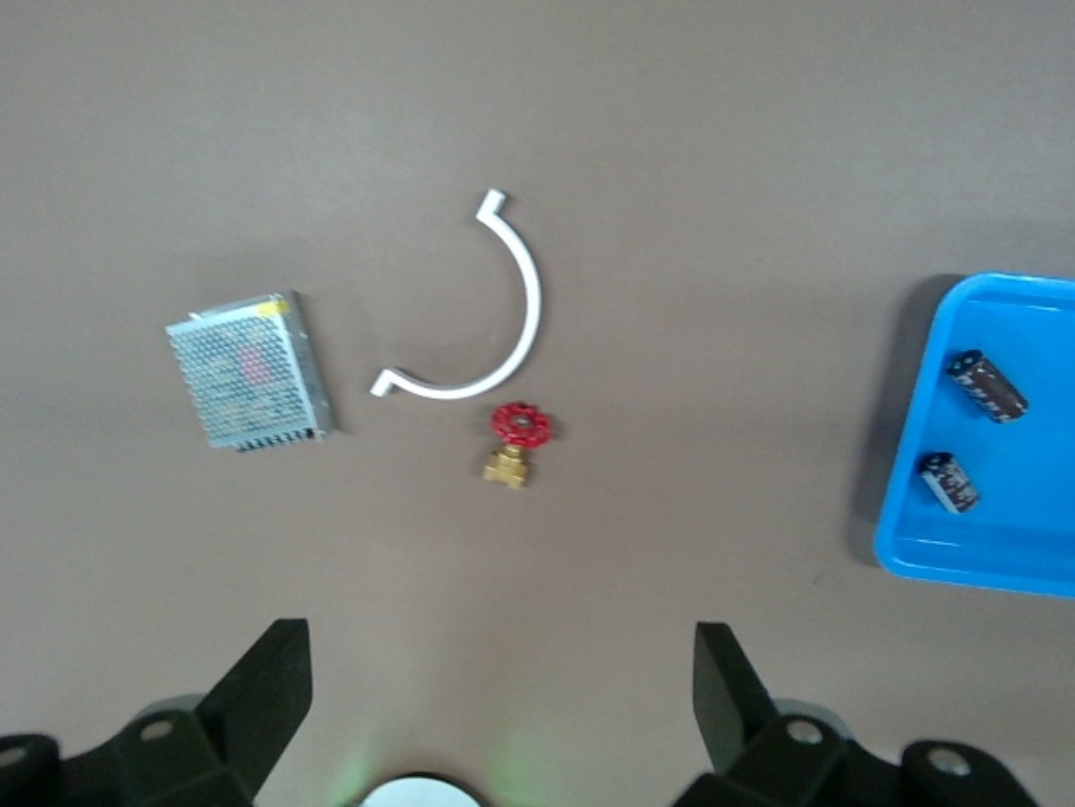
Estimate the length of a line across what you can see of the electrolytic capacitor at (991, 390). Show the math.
Real span: about 6.8 cm
Opposite edges: (957, 355), (1017, 418)
Span in pixels = sqrt((1017 - 957)^2 + (418 - 355)^2) = 87 px
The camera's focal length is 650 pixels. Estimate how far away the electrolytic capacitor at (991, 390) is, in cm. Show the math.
Distance = focal length * real span / span in pixels = 650 * 6.8 / 87 = 50.8 cm
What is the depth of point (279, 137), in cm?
52.6
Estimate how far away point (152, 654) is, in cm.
67.9
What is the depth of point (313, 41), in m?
0.505
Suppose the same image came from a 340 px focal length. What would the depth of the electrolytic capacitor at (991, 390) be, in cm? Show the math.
Distance = focal length * real span / span in pixels = 340 * 6.8 / 87 = 26.6 cm
